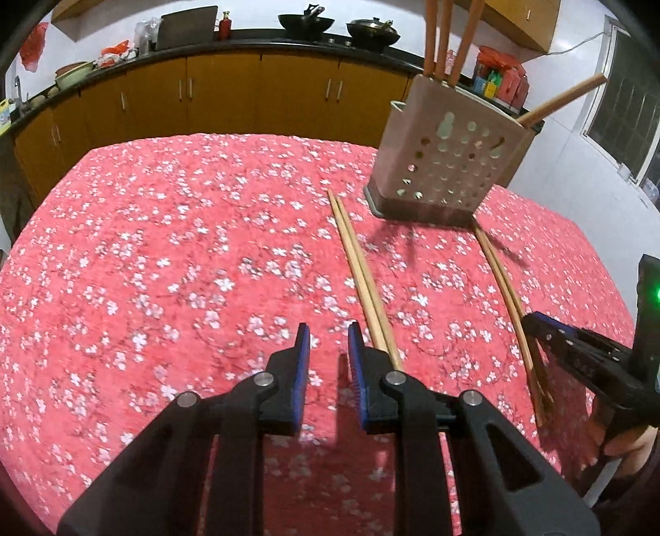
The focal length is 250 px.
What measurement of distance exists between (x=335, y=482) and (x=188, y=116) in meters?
1.49

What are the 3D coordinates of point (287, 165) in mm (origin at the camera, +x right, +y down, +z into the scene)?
(-49, -122, 278)

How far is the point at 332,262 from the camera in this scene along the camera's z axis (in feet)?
0.65

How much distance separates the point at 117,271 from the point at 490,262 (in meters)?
0.36

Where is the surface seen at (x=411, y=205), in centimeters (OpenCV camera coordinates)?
(8.3, -6.4, 24.0)

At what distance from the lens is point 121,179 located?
0.22 m

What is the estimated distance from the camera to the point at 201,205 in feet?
0.69

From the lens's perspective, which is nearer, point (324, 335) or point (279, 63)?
point (324, 335)

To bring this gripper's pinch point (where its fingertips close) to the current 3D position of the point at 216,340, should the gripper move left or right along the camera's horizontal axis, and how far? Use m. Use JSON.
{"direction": "left", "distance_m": 0.069}

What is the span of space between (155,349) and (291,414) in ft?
0.37

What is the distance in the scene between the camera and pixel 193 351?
131mm

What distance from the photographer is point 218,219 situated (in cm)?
20.4

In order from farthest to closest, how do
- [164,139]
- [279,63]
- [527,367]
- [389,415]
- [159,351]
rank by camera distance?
1. [279,63]
2. [164,139]
3. [527,367]
4. [159,351]
5. [389,415]

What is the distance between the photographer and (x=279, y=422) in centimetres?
6.3

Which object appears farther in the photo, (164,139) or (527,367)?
(164,139)

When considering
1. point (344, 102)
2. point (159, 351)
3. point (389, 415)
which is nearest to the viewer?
point (389, 415)

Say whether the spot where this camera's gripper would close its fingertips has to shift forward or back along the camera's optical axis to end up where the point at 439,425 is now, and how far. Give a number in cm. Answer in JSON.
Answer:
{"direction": "back", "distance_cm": 6.5}

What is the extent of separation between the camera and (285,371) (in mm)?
85

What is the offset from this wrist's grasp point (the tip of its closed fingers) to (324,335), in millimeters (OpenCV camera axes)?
(-3, 7, 27)

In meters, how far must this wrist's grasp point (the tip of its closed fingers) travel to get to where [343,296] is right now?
0.05

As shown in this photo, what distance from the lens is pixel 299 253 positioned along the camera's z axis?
7.73 inches

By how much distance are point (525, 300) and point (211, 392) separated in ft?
0.98

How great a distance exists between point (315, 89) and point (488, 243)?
119.7 centimetres

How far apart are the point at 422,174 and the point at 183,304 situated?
22.2cm

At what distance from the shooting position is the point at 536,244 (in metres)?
0.31

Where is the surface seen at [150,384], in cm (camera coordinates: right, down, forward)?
(-10.6, 6.8, 11.1)

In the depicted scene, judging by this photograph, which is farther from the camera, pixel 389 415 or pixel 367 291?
pixel 367 291
